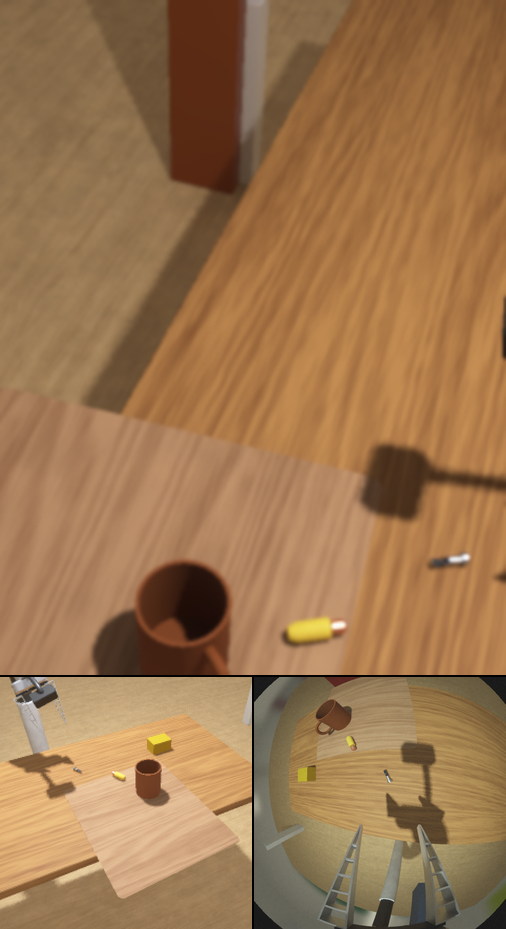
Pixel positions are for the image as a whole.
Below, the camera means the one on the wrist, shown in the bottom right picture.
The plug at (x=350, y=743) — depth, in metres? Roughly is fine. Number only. 0.23
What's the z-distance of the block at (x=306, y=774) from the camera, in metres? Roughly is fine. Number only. 0.26
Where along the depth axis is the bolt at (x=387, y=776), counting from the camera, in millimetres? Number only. 234
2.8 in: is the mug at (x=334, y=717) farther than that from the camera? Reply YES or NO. YES
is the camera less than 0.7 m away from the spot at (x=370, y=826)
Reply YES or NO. YES
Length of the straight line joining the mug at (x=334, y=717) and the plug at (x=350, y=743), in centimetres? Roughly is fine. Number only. 9
